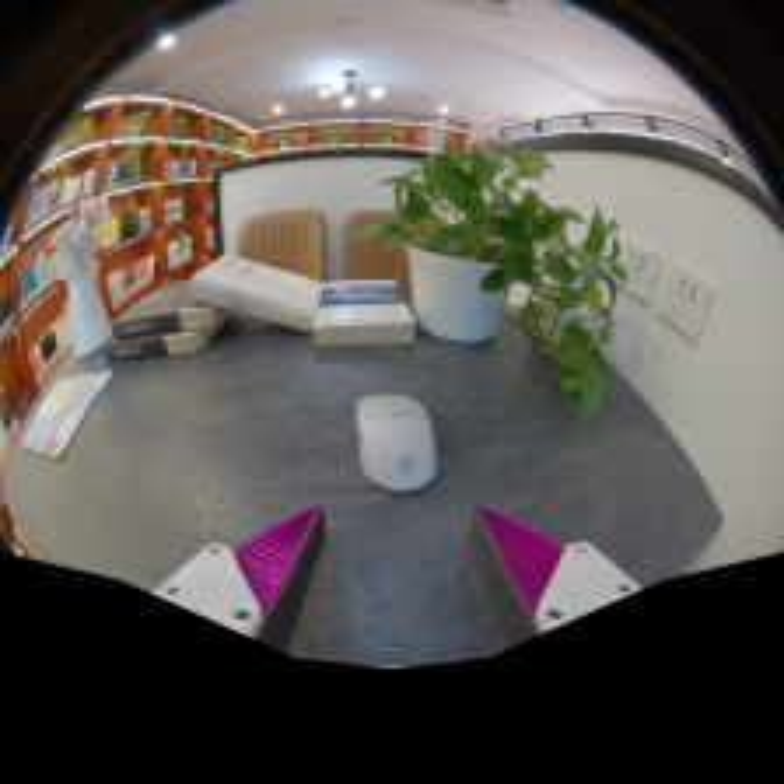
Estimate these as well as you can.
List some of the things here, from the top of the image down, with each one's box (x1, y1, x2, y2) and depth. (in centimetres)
1. potted green plant: [318, 126, 346, 150]; 318.0 cm
2. potted green plant: [378, 126, 399, 147]; 326.9 cm
3. potted green plant: [354, 147, 626, 427]; 30.3 cm
4. brown chair: [234, 210, 326, 280]; 114.6 cm
5. brown chair: [343, 210, 413, 298]; 98.0 cm
6. white vase: [406, 245, 504, 343]; 40.1 cm
7. book: [189, 256, 322, 332]; 39.4 cm
8. book: [315, 280, 416, 346]; 43.4 cm
9. book: [112, 280, 228, 340]; 37.4 cm
10. book: [105, 312, 231, 360]; 37.9 cm
11. white computer mouse: [357, 396, 438, 494]; 23.3 cm

